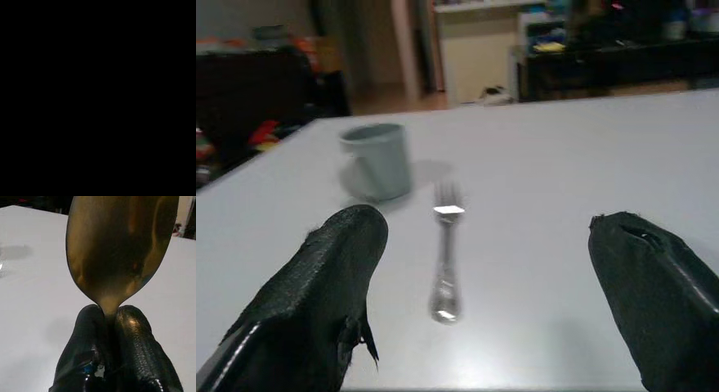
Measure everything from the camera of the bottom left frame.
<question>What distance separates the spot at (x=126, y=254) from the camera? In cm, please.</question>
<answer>Around 8.9 centimetres.</answer>
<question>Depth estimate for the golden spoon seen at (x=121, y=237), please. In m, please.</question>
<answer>Around 0.086 metres.</answer>
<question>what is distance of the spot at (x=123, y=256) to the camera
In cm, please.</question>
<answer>Around 8.9 centimetres.</answer>
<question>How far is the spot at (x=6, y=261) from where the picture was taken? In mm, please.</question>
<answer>Around 443 millimetres.</answer>
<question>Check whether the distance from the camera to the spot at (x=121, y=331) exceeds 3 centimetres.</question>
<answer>Yes.</answer>
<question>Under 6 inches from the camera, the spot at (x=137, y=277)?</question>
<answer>Yes.</answer>
